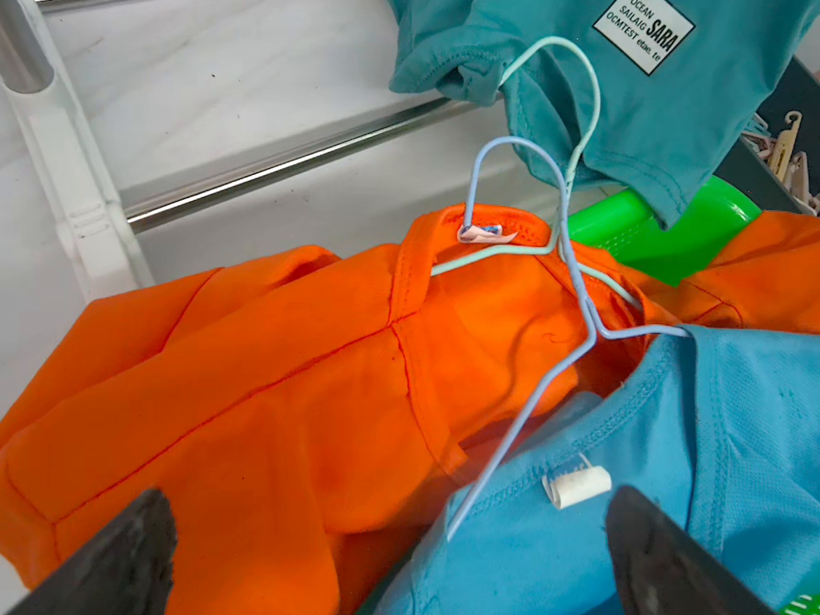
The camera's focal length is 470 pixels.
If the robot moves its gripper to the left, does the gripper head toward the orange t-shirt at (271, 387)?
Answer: Yes.
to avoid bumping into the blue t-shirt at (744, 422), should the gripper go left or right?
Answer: Left.
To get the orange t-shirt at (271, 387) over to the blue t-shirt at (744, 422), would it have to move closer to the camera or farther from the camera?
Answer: Farther.
